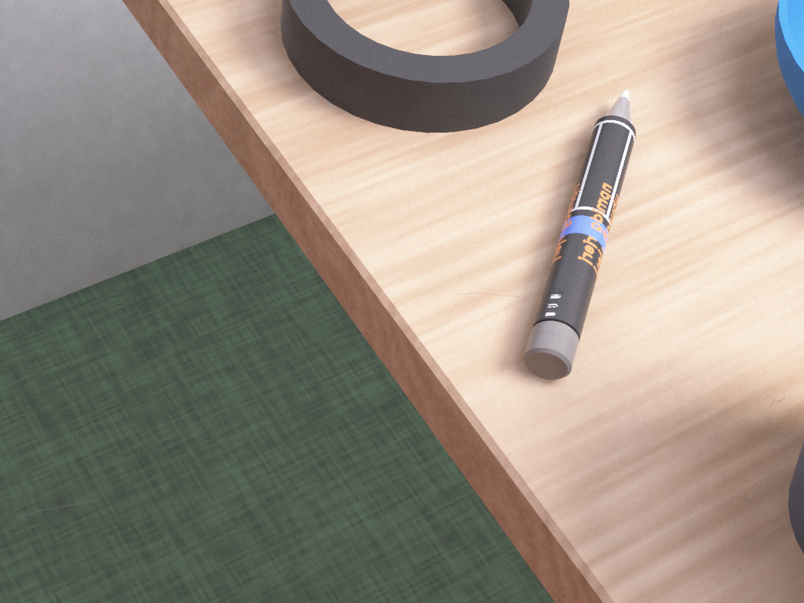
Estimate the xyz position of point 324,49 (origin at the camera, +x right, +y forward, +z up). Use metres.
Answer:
(-0.026, 0.496, 0.085)

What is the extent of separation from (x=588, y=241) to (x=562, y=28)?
0.294ft

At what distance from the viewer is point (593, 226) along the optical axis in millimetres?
470

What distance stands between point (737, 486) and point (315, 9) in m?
0.214

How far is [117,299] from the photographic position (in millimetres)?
1204

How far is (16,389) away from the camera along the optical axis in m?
1.142

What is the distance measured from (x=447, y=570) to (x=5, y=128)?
450 millimetres

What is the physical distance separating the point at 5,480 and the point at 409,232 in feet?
2.293

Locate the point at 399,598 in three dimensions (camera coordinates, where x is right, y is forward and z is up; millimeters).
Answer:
(-2, 1069, -216)

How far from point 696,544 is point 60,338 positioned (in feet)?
2.743

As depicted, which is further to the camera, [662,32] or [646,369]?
[662,32]

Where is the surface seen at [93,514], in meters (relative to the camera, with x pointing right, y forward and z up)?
(-0.227, 1.083, -0.157)

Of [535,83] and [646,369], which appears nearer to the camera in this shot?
[646,369]

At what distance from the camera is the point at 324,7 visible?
506 mm

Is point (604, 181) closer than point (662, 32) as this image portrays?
Yes

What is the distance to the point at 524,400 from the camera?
0.444 m

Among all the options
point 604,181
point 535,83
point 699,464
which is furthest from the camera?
point 535,83

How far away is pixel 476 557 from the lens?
1096 mm

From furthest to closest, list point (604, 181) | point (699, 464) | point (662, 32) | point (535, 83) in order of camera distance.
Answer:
point (662, 32), point (535, 83), point (604, 181), point (699, 464)

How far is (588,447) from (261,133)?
0.158m

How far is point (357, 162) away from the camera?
496mm

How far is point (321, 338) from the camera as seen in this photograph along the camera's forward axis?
1203 mm

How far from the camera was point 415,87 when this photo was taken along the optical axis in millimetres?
491
